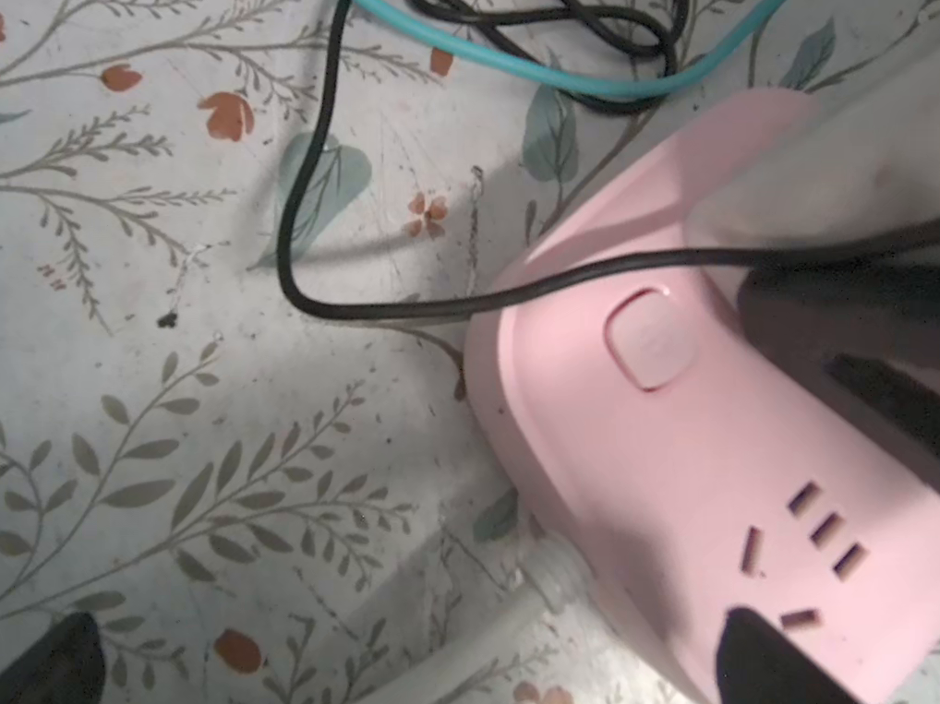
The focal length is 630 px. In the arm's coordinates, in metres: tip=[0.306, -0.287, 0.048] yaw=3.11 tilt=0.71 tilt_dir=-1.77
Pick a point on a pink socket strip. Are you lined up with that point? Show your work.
Pink socket strip: at (671, 429)
Where the gripper would land if lowered vertically: (377, 597)
Error right in the image ≈ 0.050 m
Error up in the image ≈ 0.031 m
Image right, in the arm's axes = (cos(yaw), sin(yaw)) = (cos(3.11), sin(3.11)) = (-1.000, 0.032)
Image up, in the arm's axes = (-sin(yaw), cos(yaw)) = (-0.032, -1.000)
Move = error right × image right + error up × image up = 0.050 × (-1.000, 0.032) + 0.031 × (-0.032, -1.000) = (-0.051, -0.029) m
Target = tip + move = (0.306, -0.287) + (-0.051, -0.029) = (0.255, -0.316) m
Distance to move = √((-0.051)² + (-0.029)²) = 0.059 m
Lined up (within 0.02 m)? 0.059 ≥ 0.02, so no
